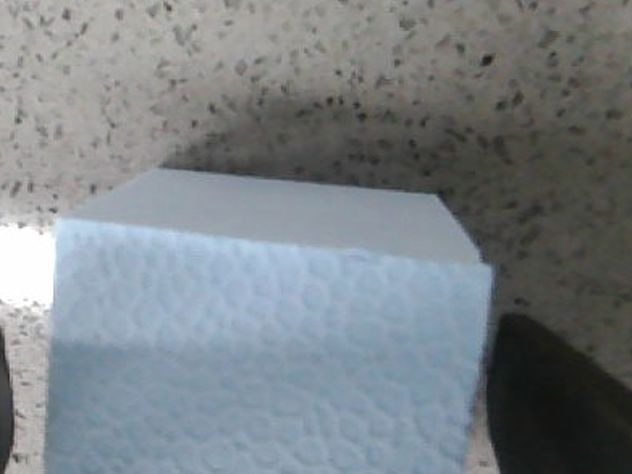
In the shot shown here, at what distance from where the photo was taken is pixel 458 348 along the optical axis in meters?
0.11

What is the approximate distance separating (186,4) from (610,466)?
11.8 cm

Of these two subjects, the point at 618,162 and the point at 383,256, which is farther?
the point at 618,162

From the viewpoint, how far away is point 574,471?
0.09 m

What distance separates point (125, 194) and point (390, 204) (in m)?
0.05

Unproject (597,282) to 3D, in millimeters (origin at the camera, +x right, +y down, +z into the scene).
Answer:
(56, 9, 168)

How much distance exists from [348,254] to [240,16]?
0.247 ft

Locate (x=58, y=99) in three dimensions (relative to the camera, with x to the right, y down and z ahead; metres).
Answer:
(-0.055, -0.029, 0.164)

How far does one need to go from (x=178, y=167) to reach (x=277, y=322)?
2.74 inches

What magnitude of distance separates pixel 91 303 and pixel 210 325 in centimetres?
1.6

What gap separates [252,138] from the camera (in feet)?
0.54

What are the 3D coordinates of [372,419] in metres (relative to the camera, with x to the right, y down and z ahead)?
(0.007, 0.024, 0.108)

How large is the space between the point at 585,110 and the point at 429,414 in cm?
8.2

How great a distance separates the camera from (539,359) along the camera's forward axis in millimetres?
100

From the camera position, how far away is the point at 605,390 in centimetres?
9.2

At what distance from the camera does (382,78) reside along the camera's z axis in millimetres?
161

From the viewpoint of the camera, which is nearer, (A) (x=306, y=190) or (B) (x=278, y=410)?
(B) (x=278, y=410)

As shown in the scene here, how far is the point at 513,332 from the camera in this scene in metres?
0.11

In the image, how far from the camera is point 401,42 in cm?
16.0

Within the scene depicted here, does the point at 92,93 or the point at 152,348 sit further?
the point at 92,93

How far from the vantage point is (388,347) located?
0.11m
